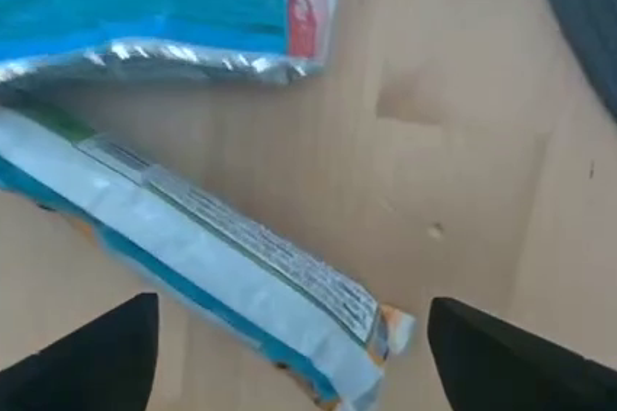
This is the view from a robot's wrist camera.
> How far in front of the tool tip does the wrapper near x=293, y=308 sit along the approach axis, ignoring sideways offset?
9 mm.
